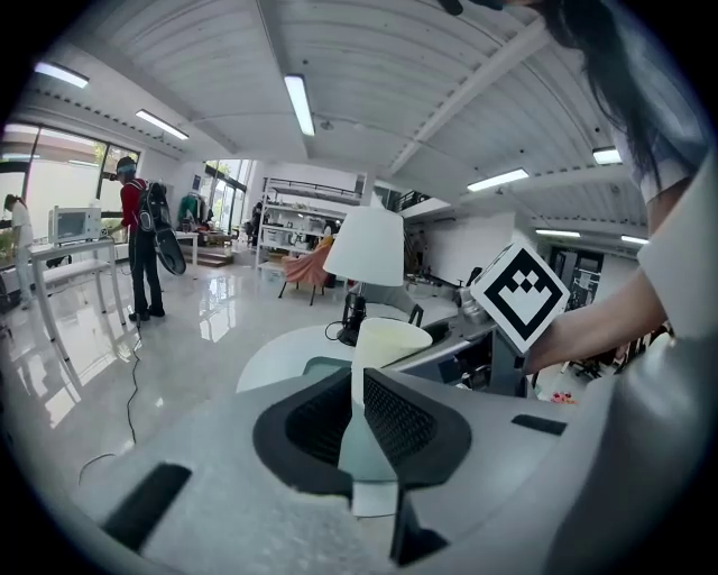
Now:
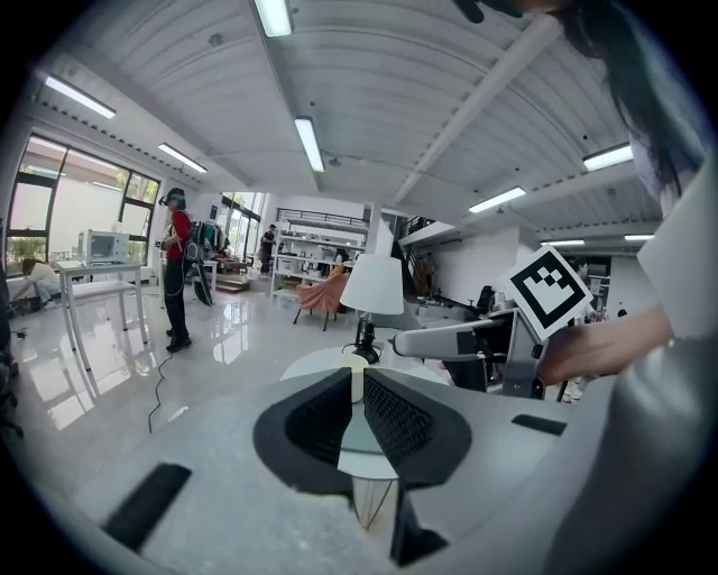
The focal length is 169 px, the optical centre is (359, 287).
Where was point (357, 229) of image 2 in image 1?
[348, 200]
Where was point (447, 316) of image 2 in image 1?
[435, 294]
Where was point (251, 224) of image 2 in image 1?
[237, 194]
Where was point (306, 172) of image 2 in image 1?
[296, 136]
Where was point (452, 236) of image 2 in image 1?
[446, 214]
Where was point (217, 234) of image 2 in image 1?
[199, 205]
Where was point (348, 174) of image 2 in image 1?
[341, 140]
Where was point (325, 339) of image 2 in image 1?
[312, 314]
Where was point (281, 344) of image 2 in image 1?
[264, 319]
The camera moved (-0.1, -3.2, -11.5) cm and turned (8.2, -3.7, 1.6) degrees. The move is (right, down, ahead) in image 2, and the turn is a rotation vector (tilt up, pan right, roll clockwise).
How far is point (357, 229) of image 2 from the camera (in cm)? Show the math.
Match in image 1: (348, 200)
Lens distortion: small
Corrected for the turn = (348, 200) rotated by (-8.2, 3.7, -1.6) degrees = (357, 229)
Shift in x = 357 - 357 = 0 px, too small to triangulate
Depth ≈ 356.6 cm
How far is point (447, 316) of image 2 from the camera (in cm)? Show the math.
Match in image 1: (435, 294)
Lens distortion: small
Corrected for the turn = (435, 294) rotated by (-8.2, 3.7, -1.6) degrees = (450, 317)
Shift in x = 450 - 447 = 3 px, too small to triangulate
Depth ≈ 452.5 cm
